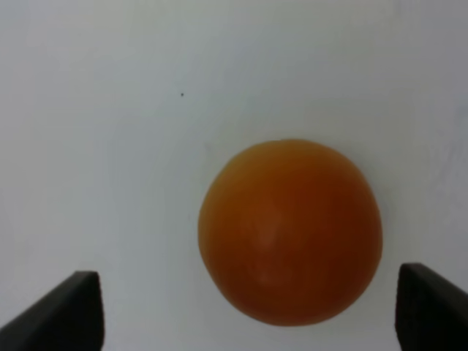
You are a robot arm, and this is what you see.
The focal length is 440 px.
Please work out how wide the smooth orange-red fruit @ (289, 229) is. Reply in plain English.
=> 6.5 cm
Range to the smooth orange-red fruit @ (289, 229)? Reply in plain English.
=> Roughly 13.6 cm.
